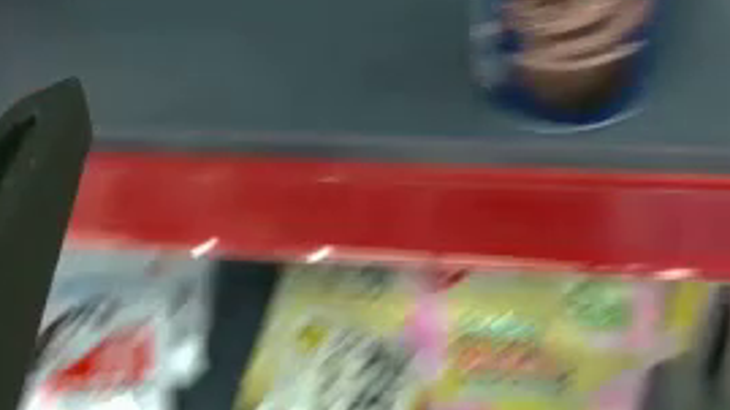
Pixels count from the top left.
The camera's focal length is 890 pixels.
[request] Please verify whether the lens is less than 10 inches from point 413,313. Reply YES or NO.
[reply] NO
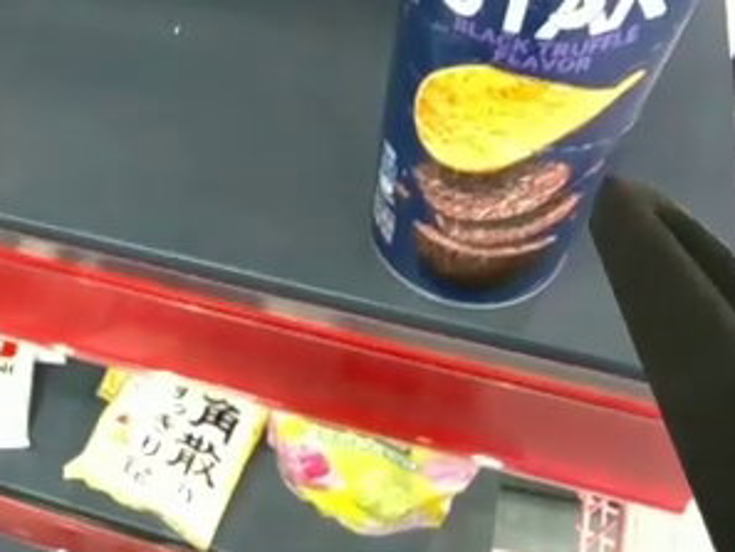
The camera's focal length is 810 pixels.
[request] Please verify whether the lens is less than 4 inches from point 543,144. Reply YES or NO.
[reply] NO
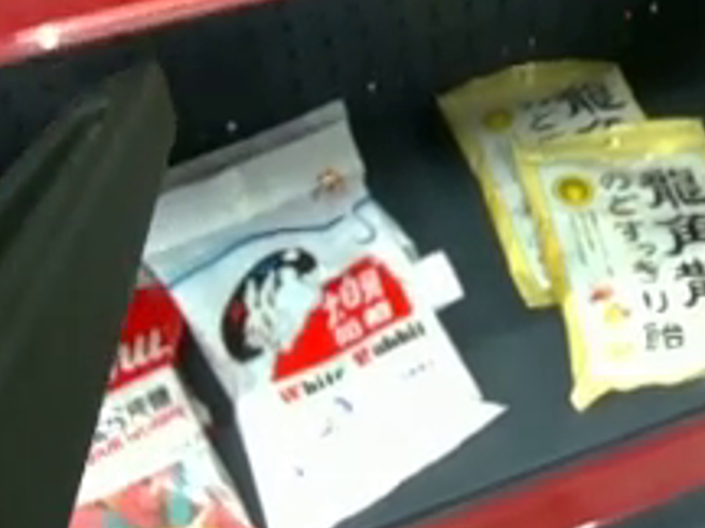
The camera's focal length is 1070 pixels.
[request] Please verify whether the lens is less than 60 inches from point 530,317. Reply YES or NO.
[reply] YES
